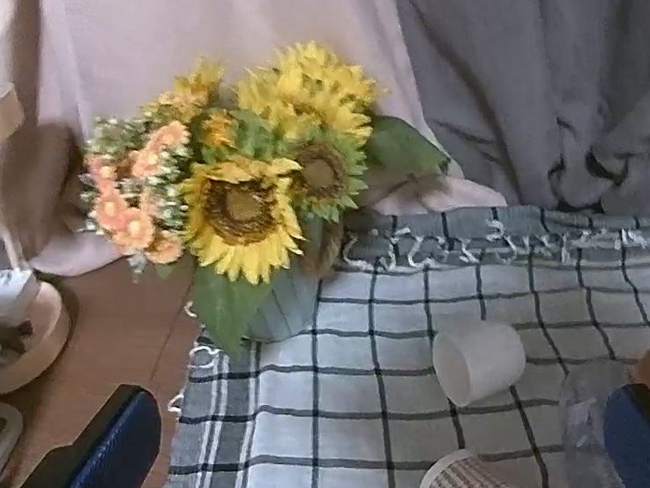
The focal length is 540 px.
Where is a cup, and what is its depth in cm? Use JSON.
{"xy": [477, 358], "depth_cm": 43.8}
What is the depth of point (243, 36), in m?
0.53
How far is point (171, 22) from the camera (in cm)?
48.7
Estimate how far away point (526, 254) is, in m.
0.63
